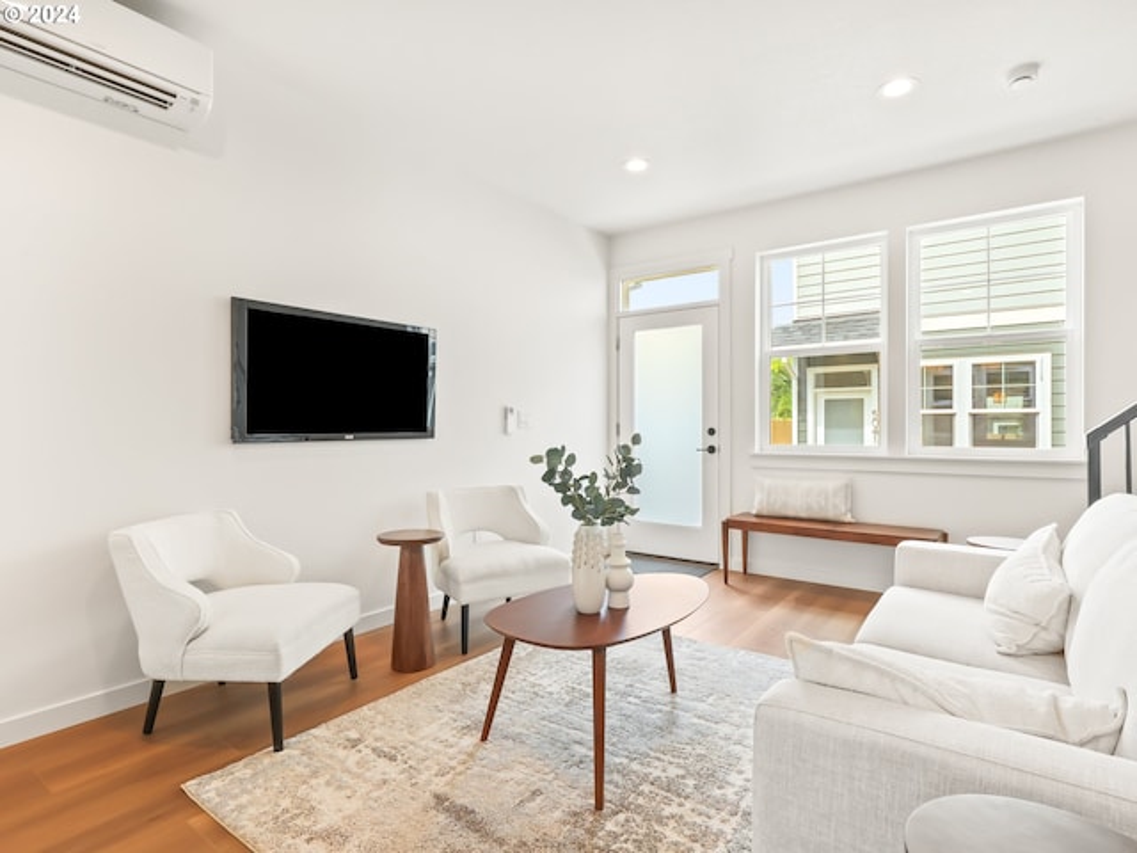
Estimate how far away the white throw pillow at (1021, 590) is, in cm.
182.5
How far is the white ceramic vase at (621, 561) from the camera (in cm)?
233.6
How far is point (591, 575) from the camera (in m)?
2.250
